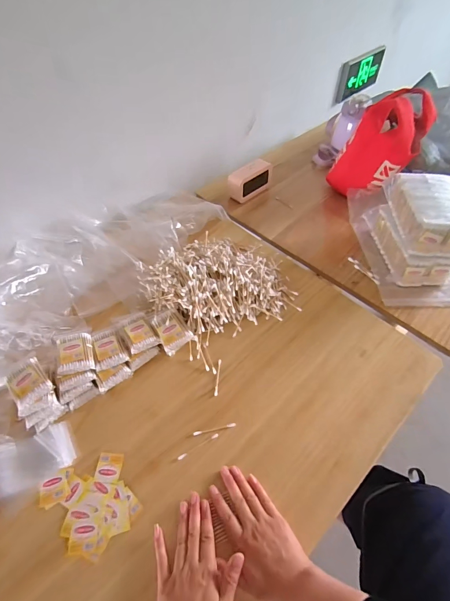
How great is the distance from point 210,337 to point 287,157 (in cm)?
74.5

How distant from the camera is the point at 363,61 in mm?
1487

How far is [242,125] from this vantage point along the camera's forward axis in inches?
44.31

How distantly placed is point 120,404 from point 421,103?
104.2cm

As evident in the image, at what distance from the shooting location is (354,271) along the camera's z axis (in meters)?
0.792

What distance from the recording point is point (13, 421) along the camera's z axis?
567 millimetres

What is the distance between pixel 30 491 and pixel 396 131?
105.9 centimetres

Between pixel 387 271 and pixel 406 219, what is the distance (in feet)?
0.417

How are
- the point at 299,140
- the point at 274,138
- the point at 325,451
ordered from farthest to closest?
the point at 274,138
the point at 299,140
the point at 325,451

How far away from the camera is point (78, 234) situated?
70.3 centimetres

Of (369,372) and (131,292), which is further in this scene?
(131,292)

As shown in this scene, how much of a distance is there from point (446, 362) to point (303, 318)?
926 millimetres

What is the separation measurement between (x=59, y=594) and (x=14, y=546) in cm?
9.5

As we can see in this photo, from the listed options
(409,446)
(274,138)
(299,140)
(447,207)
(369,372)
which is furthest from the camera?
(274,138)

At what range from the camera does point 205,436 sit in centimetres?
55.6

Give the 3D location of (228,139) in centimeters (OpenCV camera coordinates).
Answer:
(1.3, -53.4, 110.6)

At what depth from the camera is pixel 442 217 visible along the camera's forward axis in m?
0.671

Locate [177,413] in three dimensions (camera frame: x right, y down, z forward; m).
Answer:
(-0.083, 0.197, 0.582)

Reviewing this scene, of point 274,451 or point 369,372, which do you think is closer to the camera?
point 274,451

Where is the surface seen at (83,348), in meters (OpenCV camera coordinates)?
(-0.255, 0.086, 0.596)

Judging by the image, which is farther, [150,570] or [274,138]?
[274,138]

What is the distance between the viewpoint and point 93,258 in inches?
28.65

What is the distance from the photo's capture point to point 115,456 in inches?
21.43
